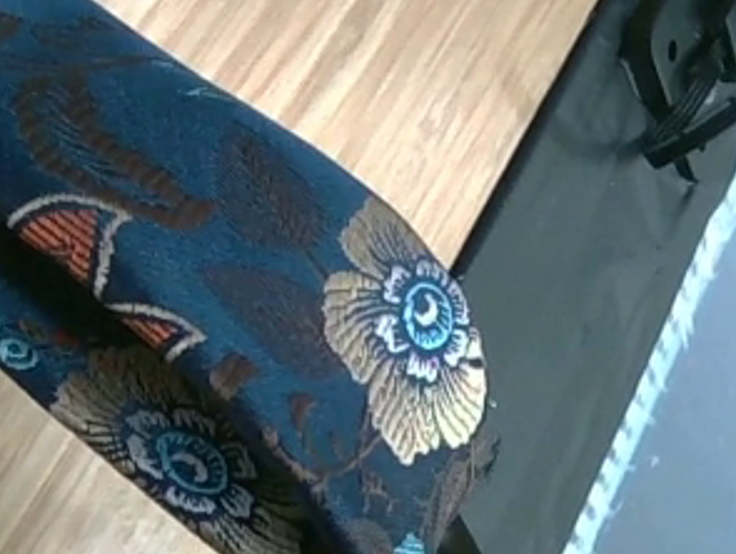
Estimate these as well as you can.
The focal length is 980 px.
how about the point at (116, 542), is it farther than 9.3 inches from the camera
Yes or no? No
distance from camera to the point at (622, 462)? 12.7 inches
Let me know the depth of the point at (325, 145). 8.0 inches
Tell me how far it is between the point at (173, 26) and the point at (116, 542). 3.6 inches
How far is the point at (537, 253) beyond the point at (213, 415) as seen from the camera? 6.8 inches
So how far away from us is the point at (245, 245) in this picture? 3.6 inches
